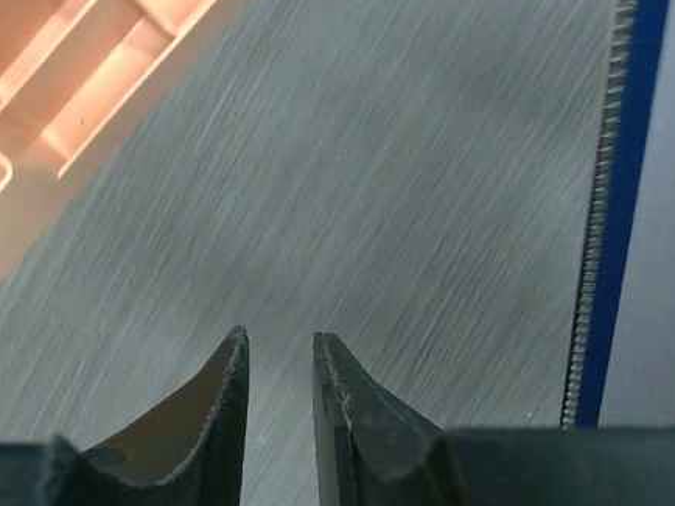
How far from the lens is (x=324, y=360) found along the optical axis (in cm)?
12.3

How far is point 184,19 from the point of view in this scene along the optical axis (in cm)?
28.0

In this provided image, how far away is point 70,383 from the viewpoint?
0.313 m

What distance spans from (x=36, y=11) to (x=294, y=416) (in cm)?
23.5

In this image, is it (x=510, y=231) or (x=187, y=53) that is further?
(x=510, y=231)

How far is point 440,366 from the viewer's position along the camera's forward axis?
1.074 ft

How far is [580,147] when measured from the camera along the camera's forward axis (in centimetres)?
32.2

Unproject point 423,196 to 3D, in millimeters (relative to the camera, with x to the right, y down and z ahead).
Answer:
(44, -29, 319)

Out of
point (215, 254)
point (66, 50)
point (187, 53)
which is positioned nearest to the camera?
point (66, 50)

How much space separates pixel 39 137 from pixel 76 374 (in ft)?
0.403

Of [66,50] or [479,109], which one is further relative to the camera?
[479,109]

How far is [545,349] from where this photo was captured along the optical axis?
0.331m

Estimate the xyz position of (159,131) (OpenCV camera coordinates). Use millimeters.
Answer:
(-90, -61, 306)

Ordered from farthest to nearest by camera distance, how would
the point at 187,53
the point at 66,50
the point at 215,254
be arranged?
the point at 215,254, the point at 187,53, the point at 66,50

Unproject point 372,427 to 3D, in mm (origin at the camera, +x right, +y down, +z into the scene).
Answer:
(5, 25, 87)

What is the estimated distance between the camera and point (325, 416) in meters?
0.095

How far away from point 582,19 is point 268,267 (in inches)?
7.97

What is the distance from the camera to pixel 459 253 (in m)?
0.323

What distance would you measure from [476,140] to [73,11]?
20.8 centimetres

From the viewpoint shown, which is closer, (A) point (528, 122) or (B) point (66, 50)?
(B) point (66, 50)

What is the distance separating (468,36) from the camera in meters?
0.313

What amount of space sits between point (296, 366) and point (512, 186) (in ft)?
0.480

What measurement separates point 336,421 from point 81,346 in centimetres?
26.1
